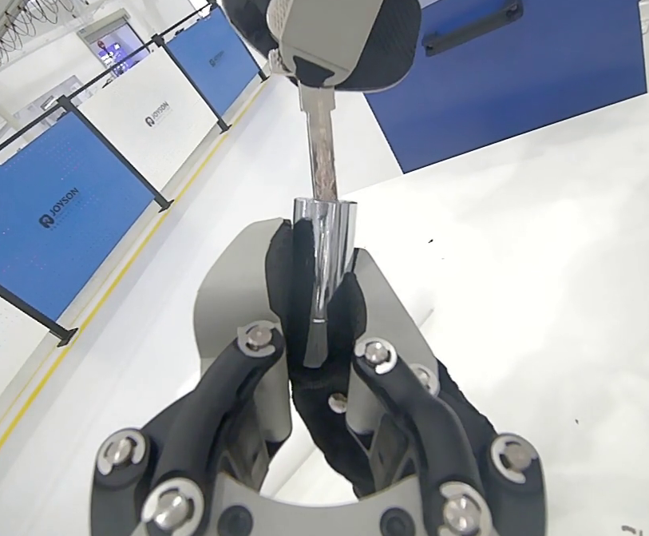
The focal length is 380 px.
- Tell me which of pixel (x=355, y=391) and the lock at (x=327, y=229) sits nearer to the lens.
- Pixel (x=355, y=391).
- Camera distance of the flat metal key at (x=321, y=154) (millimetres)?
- 114mm.
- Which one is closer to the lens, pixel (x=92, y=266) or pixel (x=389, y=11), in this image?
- Pixel (x=389, y=11).
